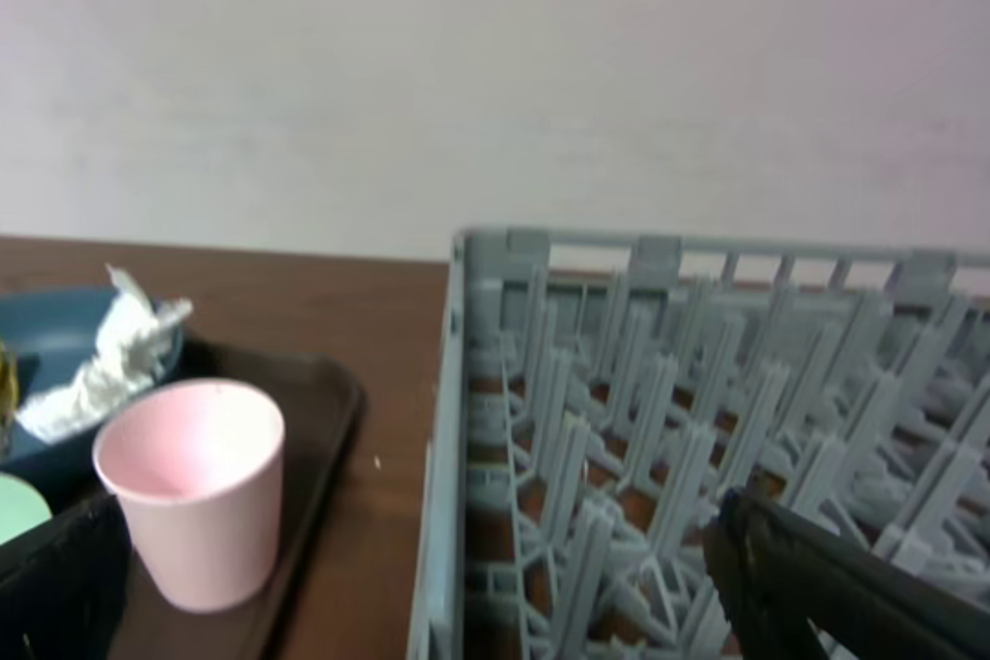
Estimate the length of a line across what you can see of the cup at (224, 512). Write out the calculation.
Actual span: about 10.1 cm
Edges: (161, 388), (262, 586)
Apparent span = sqrt((262 - 161)^2 + (586 - 388)^2) = 222 px
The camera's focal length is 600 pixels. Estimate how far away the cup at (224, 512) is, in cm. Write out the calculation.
Distance = focal length * actual span / apparent span = 600 * 10.1 / 222 = 27.3 cm
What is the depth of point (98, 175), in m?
0.61
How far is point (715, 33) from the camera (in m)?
0.49
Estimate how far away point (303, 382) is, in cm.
42.6
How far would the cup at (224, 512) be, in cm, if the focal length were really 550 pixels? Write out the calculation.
Distance = focal length * actual span / apparent span = 550 * 10.1 / 222 = 25.0 cm
